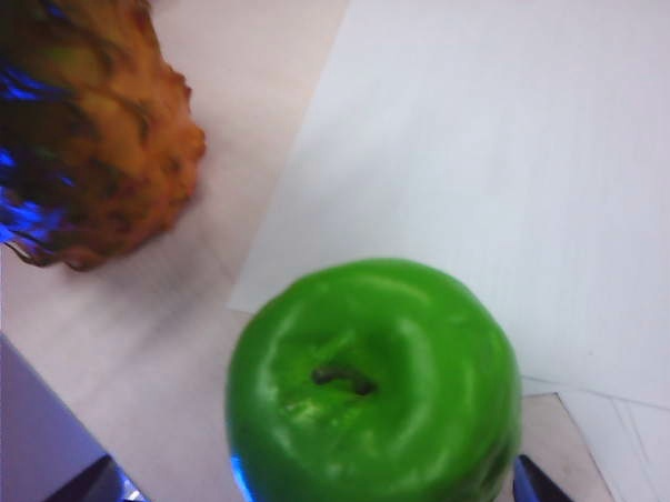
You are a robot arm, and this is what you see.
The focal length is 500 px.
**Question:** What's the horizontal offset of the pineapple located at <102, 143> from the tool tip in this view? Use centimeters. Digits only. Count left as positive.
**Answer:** 7.2

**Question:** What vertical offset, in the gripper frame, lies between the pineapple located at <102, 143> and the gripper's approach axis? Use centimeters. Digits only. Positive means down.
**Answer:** -3.2

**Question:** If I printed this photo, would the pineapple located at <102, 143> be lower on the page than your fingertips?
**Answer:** no

